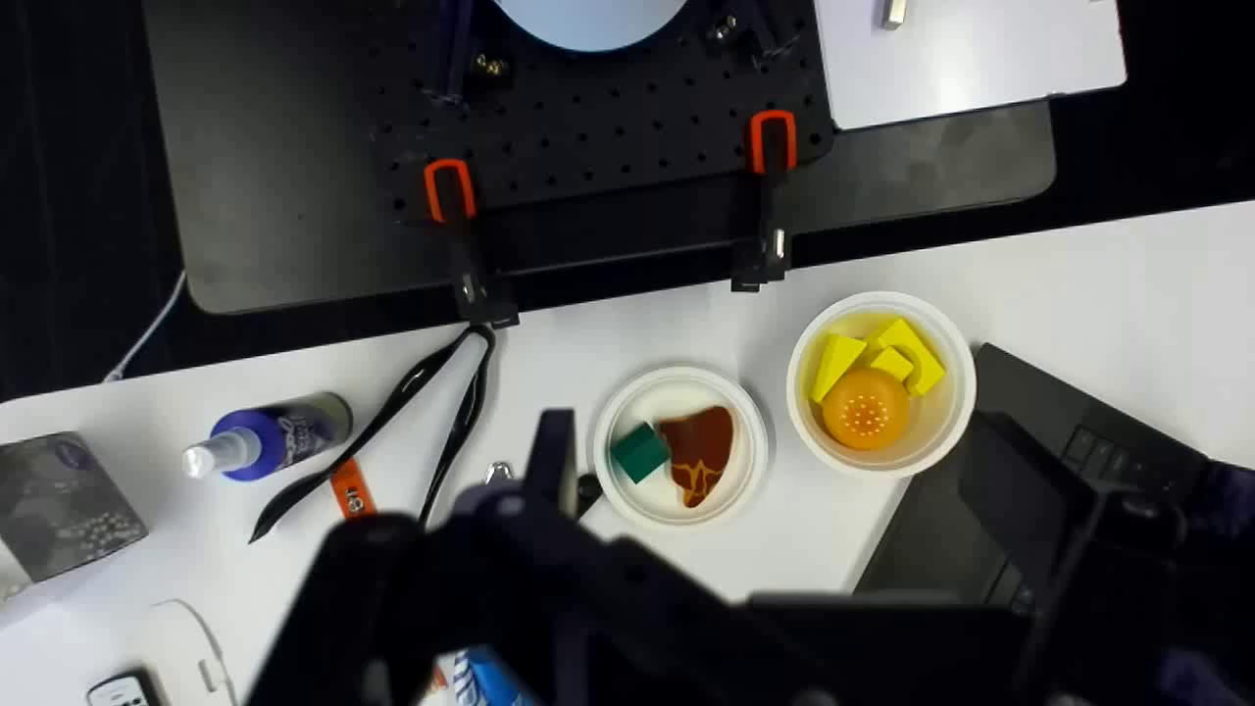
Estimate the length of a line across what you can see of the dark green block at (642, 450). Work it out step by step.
Real span ≈ 4.1 cm
Edge pixels: (621, 466), (660, 438)
Apparent span = √((660 - 621)² + (466 - 438)²) = 48 px
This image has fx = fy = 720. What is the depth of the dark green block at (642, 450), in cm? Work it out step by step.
Distance = focal length × real span / apparent span = 720 × 4.1 / 48 = 61.5 cm
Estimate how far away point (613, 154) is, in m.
0.513
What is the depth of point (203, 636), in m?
0.644
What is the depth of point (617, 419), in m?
0.635
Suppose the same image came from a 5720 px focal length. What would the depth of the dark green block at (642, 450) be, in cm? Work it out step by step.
Distance = focal length × real span / apparent span = 5720 × 4.1 / 48 = 488.6 cm
